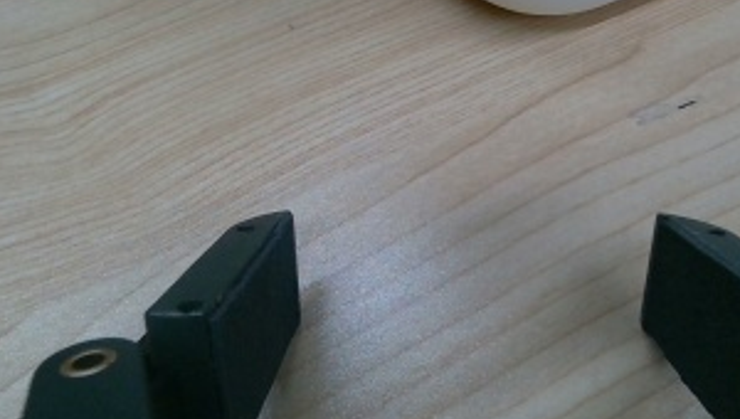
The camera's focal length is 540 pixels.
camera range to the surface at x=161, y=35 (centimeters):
15.0
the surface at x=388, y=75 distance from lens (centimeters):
13.8
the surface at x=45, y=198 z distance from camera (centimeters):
12.7
